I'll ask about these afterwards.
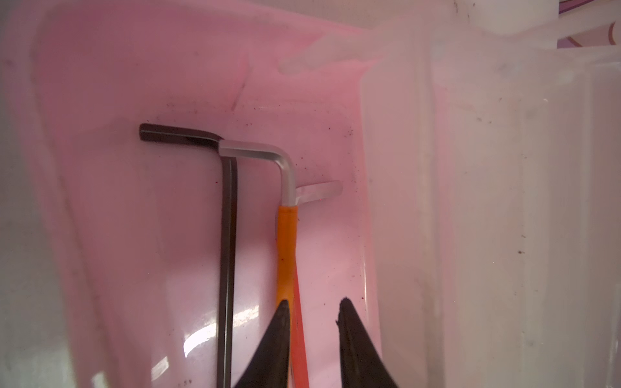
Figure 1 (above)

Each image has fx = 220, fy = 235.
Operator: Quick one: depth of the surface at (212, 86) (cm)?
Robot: 12.3
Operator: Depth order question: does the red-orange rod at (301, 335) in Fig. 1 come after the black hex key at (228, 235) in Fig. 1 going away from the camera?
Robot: Yes
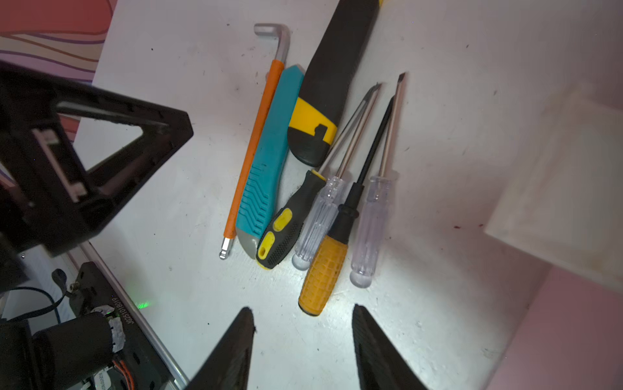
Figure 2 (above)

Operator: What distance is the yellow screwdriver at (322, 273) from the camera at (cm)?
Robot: 15.6
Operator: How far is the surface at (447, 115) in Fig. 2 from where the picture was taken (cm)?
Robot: 14.8
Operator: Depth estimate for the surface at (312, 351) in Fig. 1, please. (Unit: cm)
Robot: 16.3
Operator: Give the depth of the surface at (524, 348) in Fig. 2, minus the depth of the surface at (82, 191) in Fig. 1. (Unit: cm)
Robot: 2.5
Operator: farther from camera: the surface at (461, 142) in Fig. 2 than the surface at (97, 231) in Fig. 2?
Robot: Yes
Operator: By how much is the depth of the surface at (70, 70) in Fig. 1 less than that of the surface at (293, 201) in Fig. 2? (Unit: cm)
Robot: 7.4
